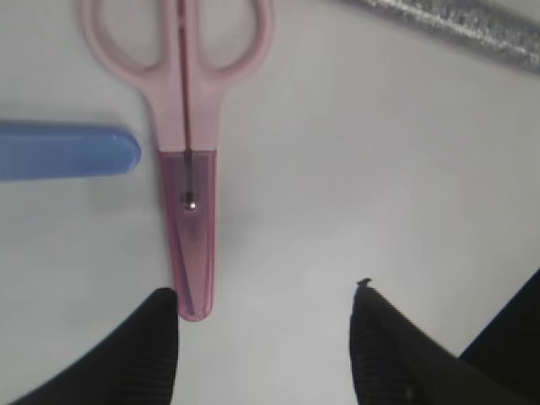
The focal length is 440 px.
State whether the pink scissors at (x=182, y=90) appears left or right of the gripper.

Left.

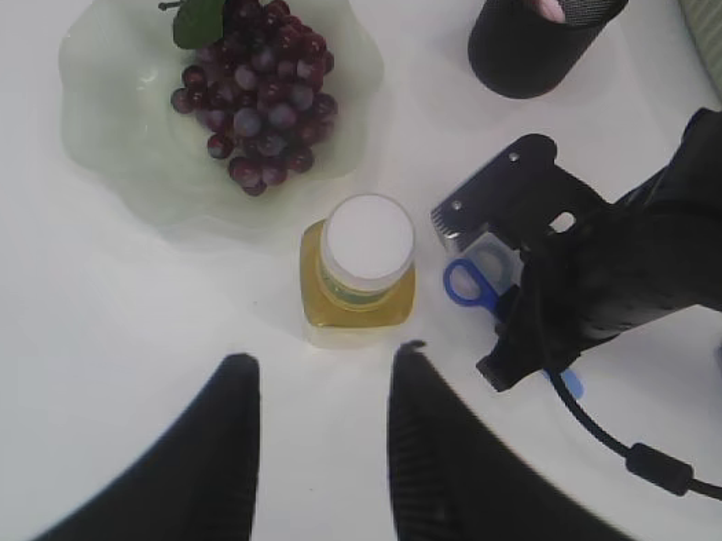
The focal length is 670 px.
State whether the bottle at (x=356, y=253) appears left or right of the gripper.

Right.

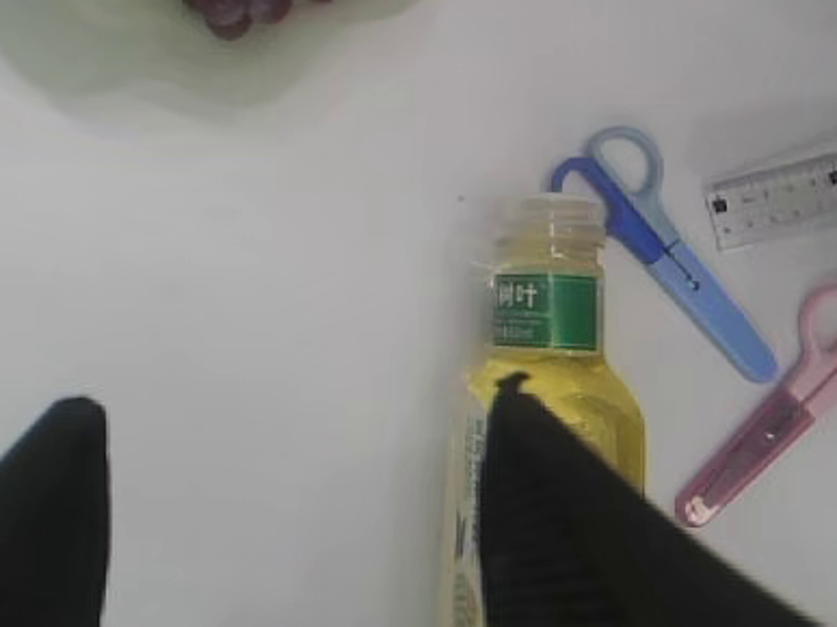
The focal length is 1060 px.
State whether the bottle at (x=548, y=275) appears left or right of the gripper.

Right.

